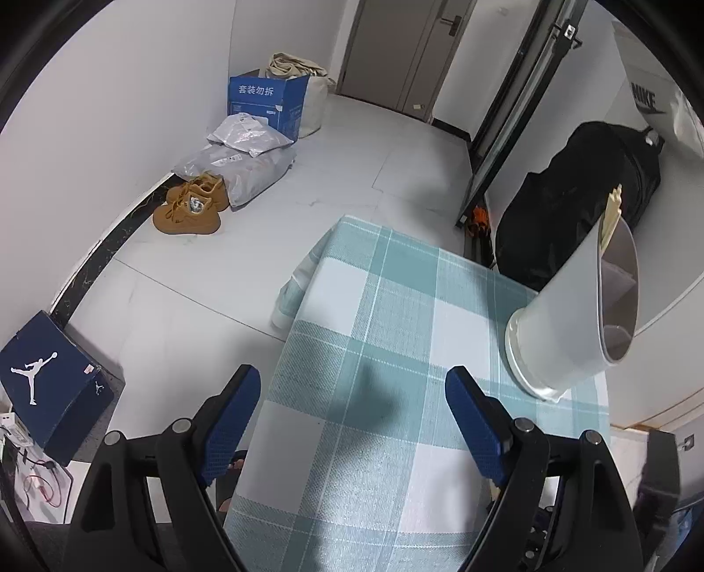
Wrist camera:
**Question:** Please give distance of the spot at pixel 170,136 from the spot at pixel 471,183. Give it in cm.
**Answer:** 141.0 cm

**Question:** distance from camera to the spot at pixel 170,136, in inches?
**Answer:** 26.6 in

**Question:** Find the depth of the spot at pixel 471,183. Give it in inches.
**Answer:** 49.5 in

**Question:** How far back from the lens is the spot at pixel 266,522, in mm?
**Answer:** 129 mm

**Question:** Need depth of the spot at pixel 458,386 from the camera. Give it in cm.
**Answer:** 9.8 cm

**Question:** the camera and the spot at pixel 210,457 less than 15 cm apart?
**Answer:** yes

